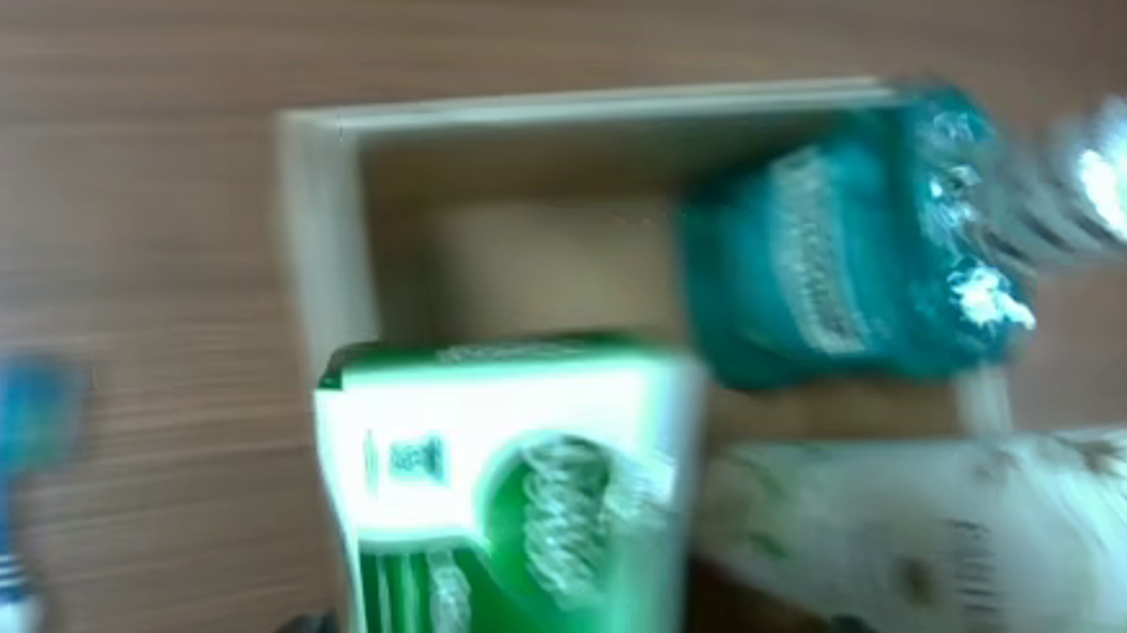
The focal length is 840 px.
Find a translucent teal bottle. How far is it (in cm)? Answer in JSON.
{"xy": [868, 245], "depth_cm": 22.5}
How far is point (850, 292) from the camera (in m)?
0.23
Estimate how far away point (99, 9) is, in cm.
25.9
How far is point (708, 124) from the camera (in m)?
0.23
